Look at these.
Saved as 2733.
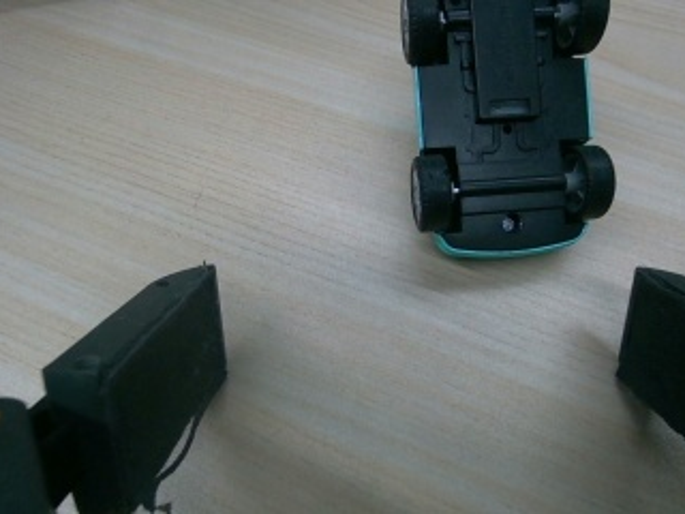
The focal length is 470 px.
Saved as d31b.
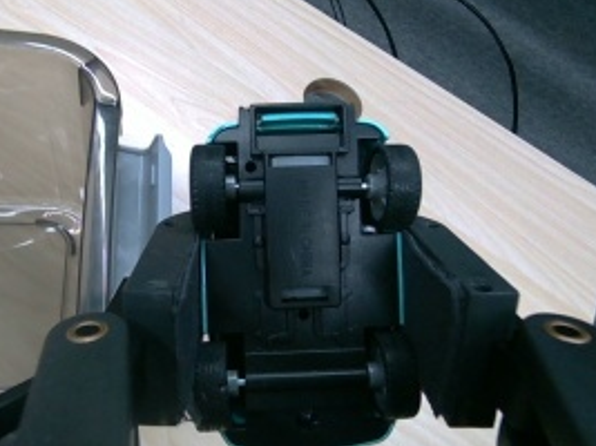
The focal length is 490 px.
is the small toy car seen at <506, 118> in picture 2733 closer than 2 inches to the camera No.
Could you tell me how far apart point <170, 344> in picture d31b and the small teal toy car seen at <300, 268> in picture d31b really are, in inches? 1.2 inches.
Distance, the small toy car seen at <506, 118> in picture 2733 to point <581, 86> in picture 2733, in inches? 0.8 inches.
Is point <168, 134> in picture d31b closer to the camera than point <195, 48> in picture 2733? No.
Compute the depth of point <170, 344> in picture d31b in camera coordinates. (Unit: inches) 2.8 inches.
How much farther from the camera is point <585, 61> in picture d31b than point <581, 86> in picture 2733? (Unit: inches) 59.5 inches.
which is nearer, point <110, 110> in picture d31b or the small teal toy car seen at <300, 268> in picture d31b The small teal toy car seen at <300, 268> in picture d31b.
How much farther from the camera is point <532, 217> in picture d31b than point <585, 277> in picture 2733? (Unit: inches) 11.7 inches.
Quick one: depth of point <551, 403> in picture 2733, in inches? 3.7 inches.
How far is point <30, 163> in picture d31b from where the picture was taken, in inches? 10.3 inches.
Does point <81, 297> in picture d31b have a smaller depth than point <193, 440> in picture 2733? No.
